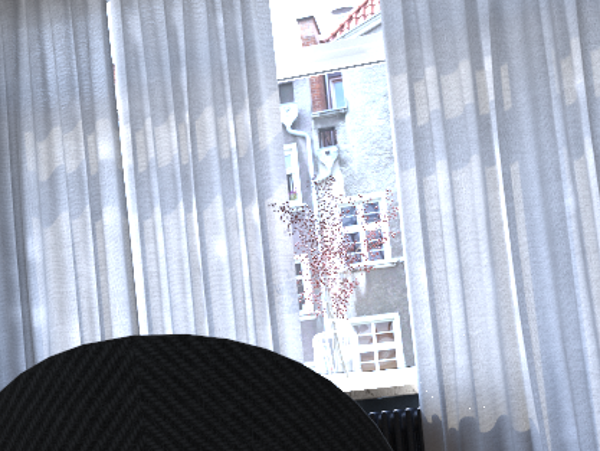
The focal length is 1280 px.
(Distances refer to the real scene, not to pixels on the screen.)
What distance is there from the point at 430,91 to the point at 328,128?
2.12 feet

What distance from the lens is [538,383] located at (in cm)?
444

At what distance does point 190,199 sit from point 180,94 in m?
0.41

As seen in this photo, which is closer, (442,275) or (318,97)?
(442,275)

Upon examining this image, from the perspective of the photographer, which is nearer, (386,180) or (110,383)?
(110,383)

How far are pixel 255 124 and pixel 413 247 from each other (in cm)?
78

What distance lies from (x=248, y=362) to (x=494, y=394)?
11.3 feet

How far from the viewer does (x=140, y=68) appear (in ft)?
16.9

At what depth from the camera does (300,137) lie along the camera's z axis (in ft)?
17.5

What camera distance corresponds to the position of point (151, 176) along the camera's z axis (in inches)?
200

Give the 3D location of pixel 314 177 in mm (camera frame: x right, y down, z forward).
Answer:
(55, -175, 4817)

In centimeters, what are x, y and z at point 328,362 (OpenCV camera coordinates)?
(11, 53, 491)

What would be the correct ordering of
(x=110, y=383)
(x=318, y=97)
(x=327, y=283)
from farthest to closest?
(x=318, y=97) → (x=327, y=283) → (x=110, y=383)

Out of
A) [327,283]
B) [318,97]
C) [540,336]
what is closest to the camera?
[540,336]

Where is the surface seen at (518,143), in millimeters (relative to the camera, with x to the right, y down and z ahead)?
(783, -291, 4597)

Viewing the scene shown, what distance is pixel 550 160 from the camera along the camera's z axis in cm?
452

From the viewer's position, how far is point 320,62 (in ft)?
17.4

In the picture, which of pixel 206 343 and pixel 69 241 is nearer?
pixel 206 343

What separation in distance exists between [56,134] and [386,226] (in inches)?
54.8

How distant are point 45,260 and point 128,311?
16.4 inches

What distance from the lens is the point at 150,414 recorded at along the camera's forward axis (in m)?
1.18

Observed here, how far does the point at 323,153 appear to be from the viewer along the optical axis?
528 cm

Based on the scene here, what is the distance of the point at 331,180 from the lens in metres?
5.25
